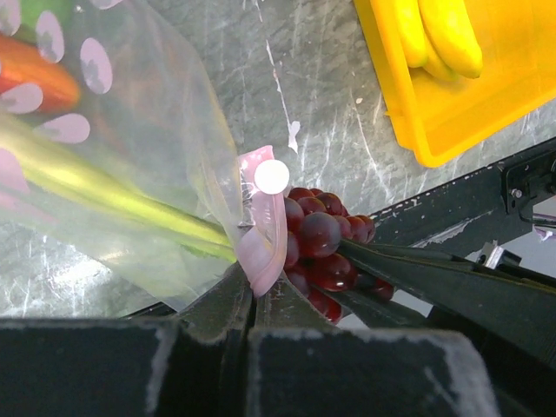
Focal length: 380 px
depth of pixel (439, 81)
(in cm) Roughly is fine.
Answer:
About 43cm
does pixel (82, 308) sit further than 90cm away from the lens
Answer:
Nope
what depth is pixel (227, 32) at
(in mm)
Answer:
About 349mm
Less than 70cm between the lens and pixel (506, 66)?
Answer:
Yep
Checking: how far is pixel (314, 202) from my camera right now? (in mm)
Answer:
About 190mm
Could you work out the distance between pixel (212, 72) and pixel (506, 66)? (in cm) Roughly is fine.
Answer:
About 36cm
